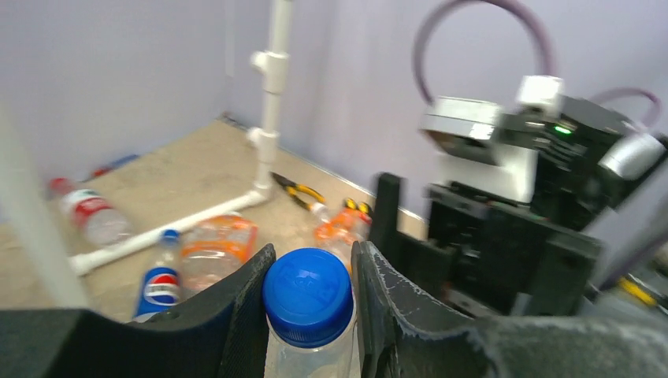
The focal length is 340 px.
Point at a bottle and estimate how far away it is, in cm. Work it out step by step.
Location: (101, 222)
Edge pixels: (74, 224), (101, 197)
Span in the image = √((101 − 74)² + (224 − 197)²) = 38 px
Real span ≈ 5.9 cm
Distance = focal length × real span ÷ span in the image = 340 × 5.9 ÷ 38 = 52.8 cm
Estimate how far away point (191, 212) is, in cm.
68.7
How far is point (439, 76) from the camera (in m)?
0.681
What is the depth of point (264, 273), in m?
0.105
